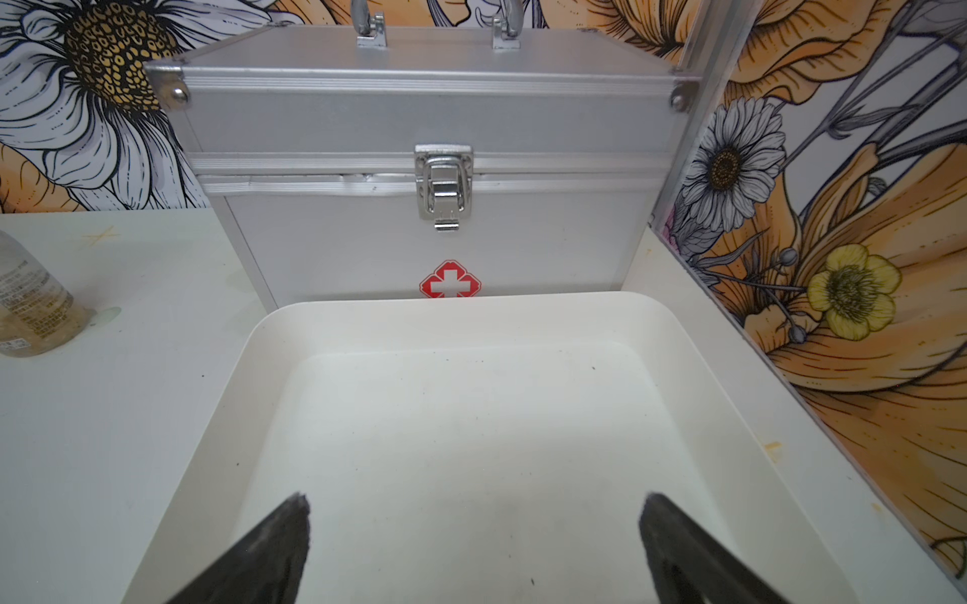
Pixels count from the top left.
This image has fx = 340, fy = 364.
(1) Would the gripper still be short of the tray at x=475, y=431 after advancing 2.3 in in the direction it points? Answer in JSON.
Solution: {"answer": true}
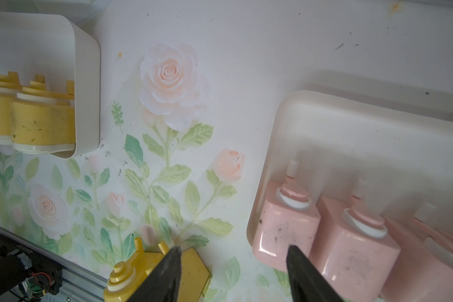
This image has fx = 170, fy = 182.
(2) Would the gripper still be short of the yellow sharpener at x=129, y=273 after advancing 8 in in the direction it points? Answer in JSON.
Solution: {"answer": false}
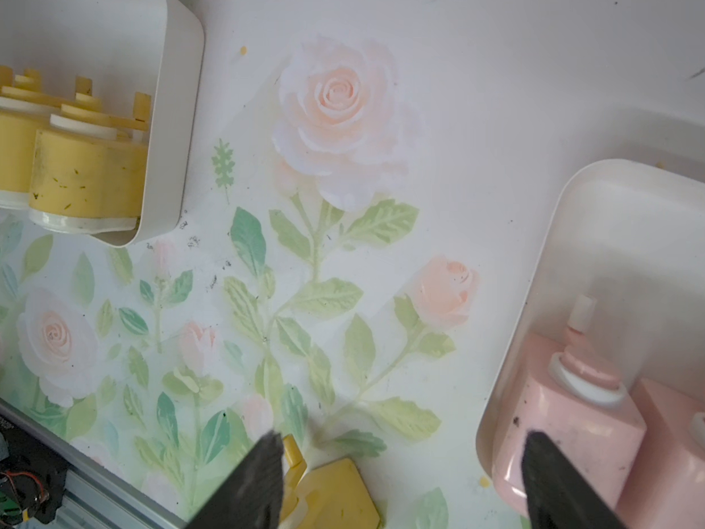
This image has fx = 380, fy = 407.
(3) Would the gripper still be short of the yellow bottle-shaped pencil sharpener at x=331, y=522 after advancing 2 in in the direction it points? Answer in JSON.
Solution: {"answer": true}
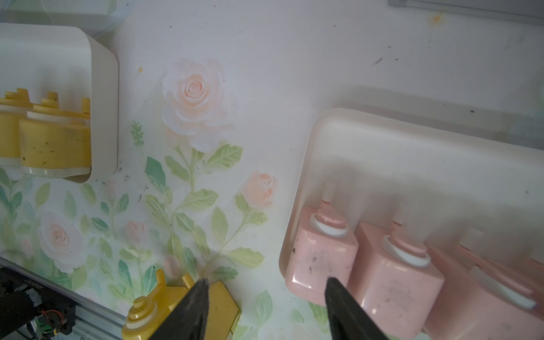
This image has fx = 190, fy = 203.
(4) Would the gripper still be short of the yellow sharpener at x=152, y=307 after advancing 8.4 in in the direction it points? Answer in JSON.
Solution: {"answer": false}
